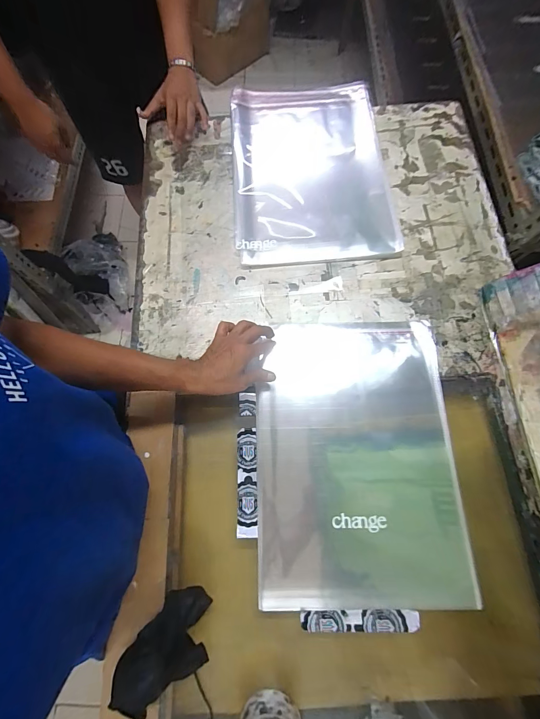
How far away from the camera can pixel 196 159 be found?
68.7 cm

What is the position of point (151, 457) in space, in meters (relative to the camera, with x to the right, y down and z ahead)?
(-0.193, 0.157, 0.498)

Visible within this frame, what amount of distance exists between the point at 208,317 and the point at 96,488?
368mm

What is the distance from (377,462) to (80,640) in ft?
1.960

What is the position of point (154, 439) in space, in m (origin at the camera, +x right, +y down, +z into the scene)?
(-0.191, 0.130, 0.506)

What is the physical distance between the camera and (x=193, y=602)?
0.423 meters

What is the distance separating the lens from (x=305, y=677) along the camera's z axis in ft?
1.469

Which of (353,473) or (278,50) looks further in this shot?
(278,50)

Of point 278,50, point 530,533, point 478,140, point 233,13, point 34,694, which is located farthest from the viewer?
point 278,50

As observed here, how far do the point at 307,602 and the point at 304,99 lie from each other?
963mm

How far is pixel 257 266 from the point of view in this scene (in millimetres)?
607

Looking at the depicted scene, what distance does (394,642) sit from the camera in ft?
1.580

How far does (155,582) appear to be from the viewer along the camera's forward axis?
0.438 metres

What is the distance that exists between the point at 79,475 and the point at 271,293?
439 mm

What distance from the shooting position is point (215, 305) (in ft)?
1.919

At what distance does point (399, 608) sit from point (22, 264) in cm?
123.4

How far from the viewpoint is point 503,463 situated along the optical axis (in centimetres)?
52.7

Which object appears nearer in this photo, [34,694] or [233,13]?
[34,694]

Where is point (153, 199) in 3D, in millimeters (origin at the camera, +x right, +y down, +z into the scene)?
(-246, -331, 648)

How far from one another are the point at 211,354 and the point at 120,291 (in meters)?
1.090

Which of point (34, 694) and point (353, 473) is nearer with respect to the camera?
point (34, 694)

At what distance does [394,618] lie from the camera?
44.1cm

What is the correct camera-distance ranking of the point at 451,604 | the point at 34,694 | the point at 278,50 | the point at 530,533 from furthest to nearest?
the point at 278,50
the point at 530,533
the point at 451,604
the point at 34,694
